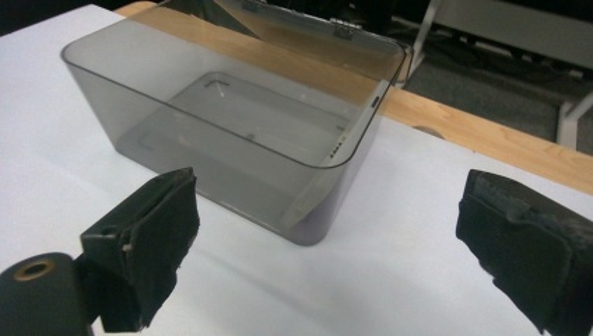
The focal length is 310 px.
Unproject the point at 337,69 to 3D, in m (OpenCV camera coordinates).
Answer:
(0.043, -0.102, 0.315)

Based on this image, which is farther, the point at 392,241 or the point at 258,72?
the point at 258,72

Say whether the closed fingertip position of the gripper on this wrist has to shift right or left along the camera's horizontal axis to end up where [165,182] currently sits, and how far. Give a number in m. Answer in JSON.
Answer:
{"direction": "left", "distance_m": 0.043}

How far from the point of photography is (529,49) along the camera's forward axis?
1.37 metres

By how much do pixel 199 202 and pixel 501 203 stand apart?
0.759 ft

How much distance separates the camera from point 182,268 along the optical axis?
22.4 centimetres

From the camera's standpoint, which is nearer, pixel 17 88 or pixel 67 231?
pixel 67 231

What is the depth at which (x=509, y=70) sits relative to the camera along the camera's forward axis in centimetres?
167.3

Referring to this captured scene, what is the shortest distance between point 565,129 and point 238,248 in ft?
5.54

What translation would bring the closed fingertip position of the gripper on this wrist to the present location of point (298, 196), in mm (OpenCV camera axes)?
(-7, 12, 79)

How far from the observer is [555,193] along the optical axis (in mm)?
296

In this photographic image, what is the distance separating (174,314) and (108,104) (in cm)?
16.1

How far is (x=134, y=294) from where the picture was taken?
0.06 metres

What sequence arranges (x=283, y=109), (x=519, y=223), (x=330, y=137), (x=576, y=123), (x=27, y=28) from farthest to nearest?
(x=576, y=123), (x=27, y=28), (x=283, y=109), (x=330, y=137), (x=519, y=223)

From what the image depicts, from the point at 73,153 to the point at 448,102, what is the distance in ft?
4.98

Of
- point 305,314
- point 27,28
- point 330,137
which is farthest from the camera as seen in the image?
point 27,28

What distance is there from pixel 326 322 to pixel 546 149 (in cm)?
35.2

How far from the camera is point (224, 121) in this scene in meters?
0.33

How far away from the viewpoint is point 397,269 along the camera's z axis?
0.23 m

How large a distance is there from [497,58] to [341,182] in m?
2.04

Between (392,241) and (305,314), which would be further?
(392,241)

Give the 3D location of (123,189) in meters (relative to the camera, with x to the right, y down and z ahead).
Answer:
(-0.150, 0.019, 0.264)

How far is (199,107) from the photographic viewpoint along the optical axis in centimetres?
34.3

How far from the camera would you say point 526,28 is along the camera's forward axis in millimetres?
1334

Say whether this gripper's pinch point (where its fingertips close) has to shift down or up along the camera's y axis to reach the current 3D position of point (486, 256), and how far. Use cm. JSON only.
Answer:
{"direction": "down", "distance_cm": 1.7}

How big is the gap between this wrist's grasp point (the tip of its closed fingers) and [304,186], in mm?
69

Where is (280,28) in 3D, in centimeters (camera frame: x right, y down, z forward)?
(-1.6, -14.3, 31.4)
